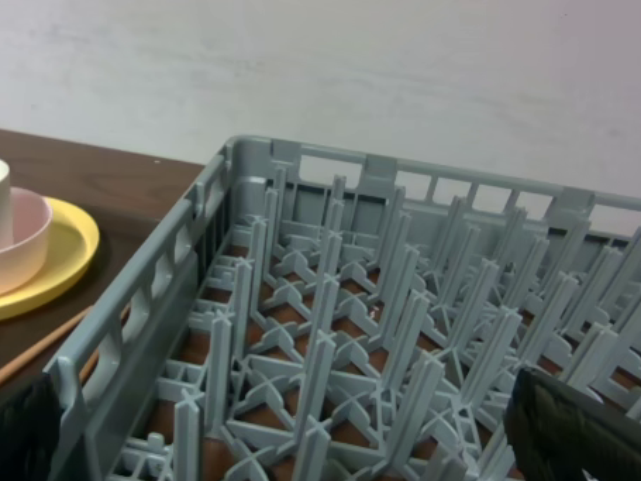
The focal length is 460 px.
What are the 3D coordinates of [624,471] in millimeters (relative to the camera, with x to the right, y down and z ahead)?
(42, 32, 68)

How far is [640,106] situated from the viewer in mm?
533

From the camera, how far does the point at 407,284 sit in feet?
1.085

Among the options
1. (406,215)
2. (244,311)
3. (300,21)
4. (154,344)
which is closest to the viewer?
(154,344)

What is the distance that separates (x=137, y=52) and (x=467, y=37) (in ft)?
1.277

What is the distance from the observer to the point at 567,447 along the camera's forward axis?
0.255 feet

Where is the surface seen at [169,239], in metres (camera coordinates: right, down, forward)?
(-0.095, -0.001, 0.280)

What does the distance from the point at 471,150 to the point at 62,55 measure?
530mm

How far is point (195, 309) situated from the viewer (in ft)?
1.136

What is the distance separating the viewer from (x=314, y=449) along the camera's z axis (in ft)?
0.662

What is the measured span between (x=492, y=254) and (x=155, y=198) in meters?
0.366

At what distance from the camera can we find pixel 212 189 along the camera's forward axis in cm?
38.3

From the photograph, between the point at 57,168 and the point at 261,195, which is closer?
the point at 261,195

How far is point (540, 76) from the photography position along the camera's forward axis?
20.75 inches

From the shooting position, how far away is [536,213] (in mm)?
452

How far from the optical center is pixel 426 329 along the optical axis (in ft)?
1.232

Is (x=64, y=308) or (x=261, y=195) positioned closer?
(x=64, y=308)

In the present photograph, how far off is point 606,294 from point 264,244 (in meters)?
0.318

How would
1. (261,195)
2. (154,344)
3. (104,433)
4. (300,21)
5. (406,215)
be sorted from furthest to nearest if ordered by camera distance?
(300,21) > (261,195) > (406,215) > (154,344) > (104,433)

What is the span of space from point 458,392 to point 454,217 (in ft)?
0.596

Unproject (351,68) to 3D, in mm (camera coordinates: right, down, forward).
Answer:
(35, -200, 539)

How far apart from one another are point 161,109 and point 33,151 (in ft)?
0.595

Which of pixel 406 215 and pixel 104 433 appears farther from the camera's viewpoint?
pixel 406 215
